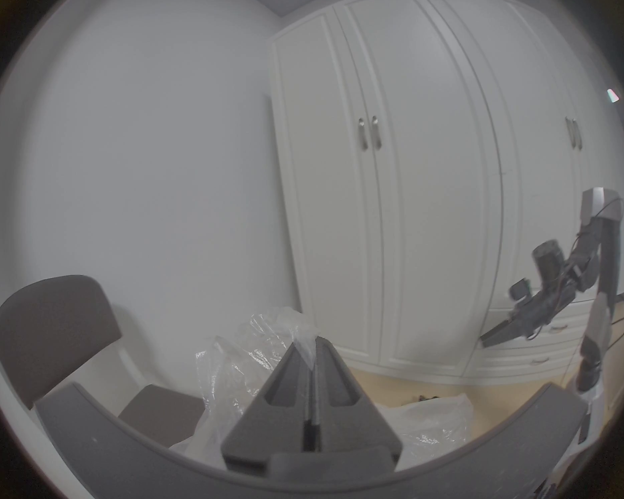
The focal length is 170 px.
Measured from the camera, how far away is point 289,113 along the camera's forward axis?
1.962 feet

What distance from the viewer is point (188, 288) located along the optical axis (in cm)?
56.3

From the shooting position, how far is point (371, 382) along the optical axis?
69.7cm

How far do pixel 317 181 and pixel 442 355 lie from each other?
0.864 meters

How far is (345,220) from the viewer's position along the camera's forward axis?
0.617m

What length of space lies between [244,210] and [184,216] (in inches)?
11.34

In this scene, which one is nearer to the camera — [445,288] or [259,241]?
[445,288]

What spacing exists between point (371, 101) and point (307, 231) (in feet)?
1.760

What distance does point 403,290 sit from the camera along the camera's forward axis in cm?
56.9

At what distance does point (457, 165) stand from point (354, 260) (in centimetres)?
46.6

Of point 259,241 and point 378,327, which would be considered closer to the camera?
point 378,327

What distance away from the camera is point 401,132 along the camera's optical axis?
17.27 inches

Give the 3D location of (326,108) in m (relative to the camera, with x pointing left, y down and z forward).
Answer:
(-0.054, -0.513, 0.526)

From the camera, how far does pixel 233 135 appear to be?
61.4 cm

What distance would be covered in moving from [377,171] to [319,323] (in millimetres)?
696

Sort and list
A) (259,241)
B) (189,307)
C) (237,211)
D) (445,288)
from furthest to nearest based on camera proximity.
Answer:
(259,241), (237,211), (189,307), (445,288)

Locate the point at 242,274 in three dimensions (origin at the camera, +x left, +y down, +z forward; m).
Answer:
(0.329, 0.120, 0.786)

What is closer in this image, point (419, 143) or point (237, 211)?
point (419, 143)

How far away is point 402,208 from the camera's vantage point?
50.8cm

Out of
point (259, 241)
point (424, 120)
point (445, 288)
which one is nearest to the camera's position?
point (424, 120)

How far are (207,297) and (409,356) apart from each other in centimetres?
88.5

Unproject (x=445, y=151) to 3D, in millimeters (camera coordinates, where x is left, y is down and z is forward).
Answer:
(-394, -290, 392)

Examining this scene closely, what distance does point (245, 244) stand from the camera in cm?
79.8
